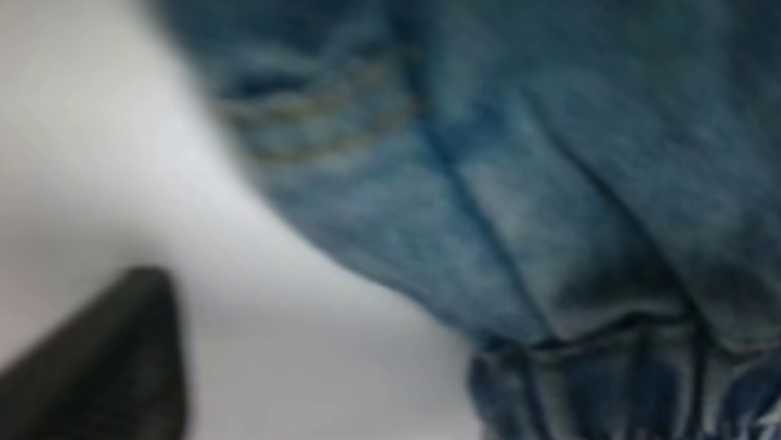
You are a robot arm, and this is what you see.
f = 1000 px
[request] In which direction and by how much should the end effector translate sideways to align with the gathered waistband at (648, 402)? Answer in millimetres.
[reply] right 18 millimetres
